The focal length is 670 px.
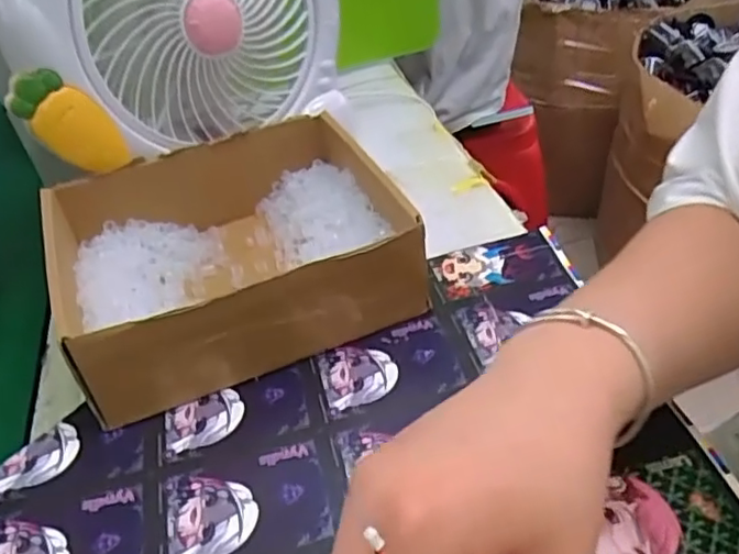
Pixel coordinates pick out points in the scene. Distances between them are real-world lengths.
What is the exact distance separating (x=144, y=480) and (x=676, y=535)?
0.26m

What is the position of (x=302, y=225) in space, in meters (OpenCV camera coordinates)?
(-0.047, -0.036, 0.479)

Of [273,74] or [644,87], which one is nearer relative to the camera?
[273,74]

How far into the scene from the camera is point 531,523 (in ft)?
0.65

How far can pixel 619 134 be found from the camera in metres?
1.29

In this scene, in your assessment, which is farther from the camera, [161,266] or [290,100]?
[290,100]

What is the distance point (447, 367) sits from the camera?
1.294 feet

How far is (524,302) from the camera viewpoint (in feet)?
1.40

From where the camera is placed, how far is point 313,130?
1.628ft

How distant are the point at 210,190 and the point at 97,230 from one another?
0.280 ft

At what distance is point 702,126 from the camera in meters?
0.38

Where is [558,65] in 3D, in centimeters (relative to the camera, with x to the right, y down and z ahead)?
(38.2, -42.9, 136.1)

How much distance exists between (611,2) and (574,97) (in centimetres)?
29.3

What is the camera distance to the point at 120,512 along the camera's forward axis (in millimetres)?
342

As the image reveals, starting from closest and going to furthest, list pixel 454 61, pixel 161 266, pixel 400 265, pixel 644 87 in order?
pixel 400 265, pixel 161 266, pixel 454 61, pixel 644 87

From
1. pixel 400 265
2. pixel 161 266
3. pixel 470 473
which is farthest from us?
pixel 161 266

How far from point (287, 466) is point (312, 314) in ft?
0.28

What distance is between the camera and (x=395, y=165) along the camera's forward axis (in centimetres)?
55.5

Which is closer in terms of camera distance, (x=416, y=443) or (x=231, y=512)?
(x=416, y=443)

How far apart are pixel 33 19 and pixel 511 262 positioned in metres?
0.35

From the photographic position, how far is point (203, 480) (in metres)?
0.35

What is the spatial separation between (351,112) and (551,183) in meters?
1.10

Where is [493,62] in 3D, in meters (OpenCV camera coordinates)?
(0.194, -0.337, 1.053)
